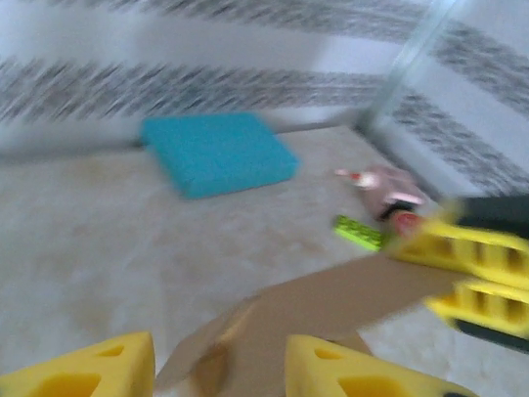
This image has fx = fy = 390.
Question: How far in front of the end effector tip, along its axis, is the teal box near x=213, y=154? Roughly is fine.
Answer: 43 centimeters.

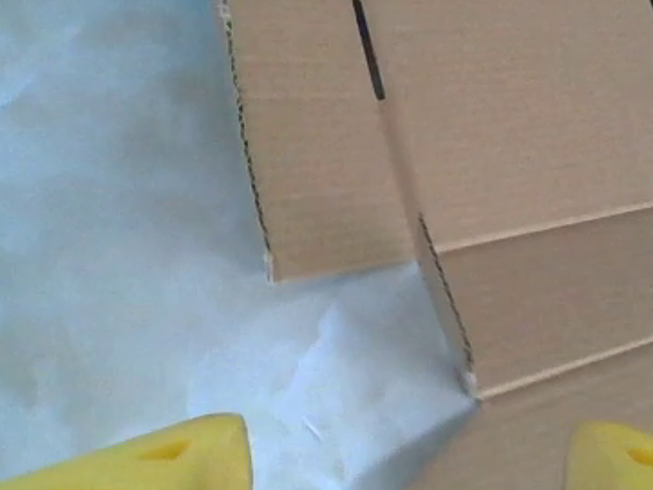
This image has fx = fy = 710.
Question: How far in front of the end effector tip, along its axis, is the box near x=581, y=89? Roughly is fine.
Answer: 20 centimeters.

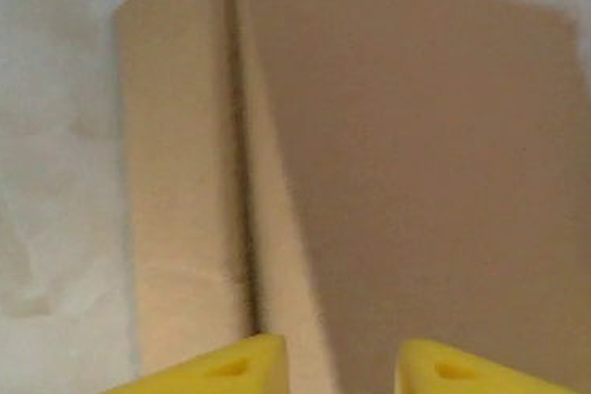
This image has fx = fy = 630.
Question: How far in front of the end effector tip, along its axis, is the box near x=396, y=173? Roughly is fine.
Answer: 6 centimeters.

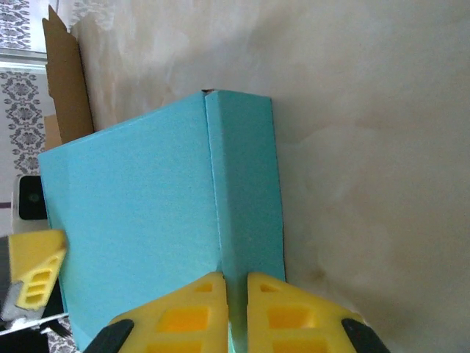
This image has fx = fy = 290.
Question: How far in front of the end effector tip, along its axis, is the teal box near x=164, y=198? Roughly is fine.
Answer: 3 centimeters.

